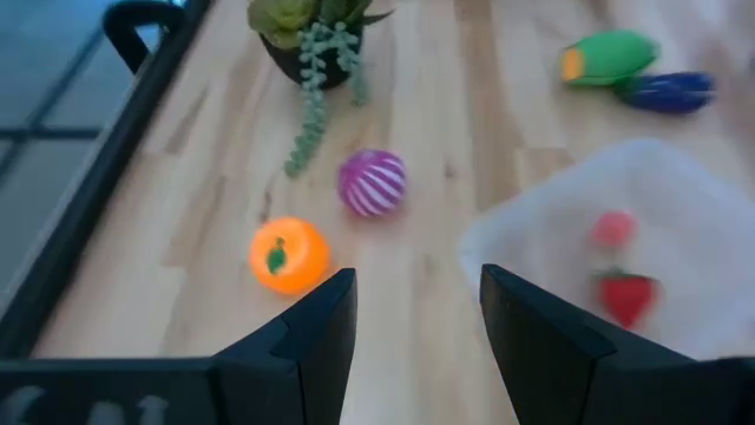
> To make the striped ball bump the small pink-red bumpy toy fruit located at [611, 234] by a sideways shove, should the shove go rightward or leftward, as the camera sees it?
Rightward.
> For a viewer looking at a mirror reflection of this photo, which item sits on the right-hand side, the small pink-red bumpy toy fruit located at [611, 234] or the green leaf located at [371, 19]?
The green leaf.
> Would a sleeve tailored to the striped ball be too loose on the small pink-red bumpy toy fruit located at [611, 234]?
Yes.
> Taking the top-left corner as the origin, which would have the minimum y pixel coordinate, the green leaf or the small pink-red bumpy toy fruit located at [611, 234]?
The green leaf.
